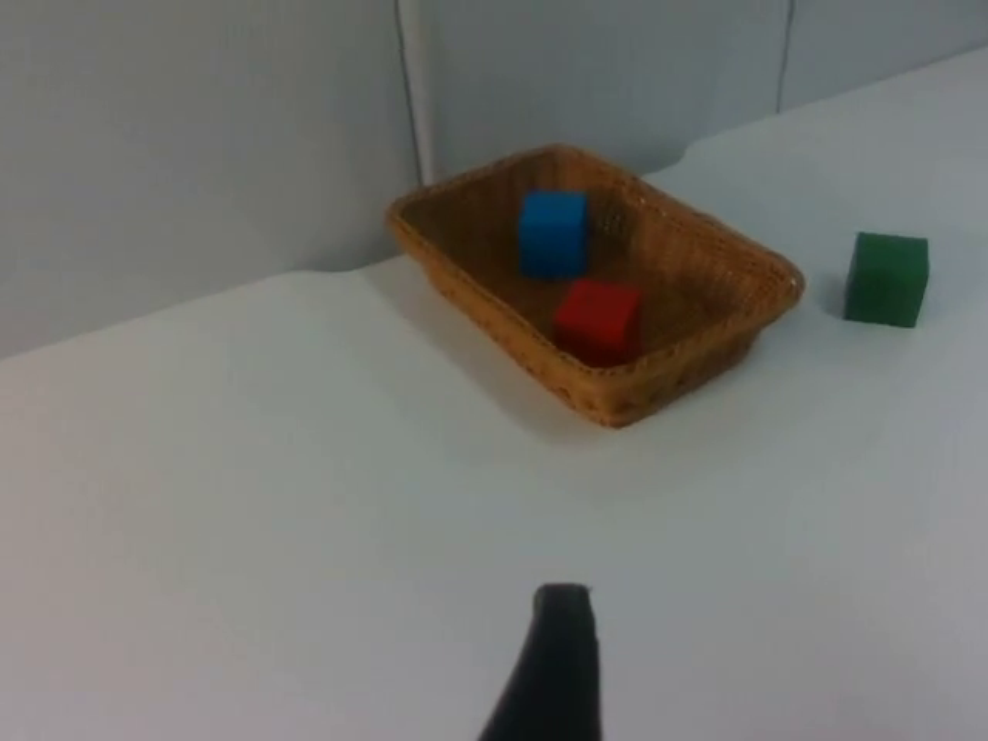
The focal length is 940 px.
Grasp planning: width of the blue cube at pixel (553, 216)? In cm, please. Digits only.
5.1
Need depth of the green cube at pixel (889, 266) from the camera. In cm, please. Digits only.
67.7
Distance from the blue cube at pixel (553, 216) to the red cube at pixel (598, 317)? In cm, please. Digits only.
13.3
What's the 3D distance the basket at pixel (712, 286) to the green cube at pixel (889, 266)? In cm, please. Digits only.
12.2
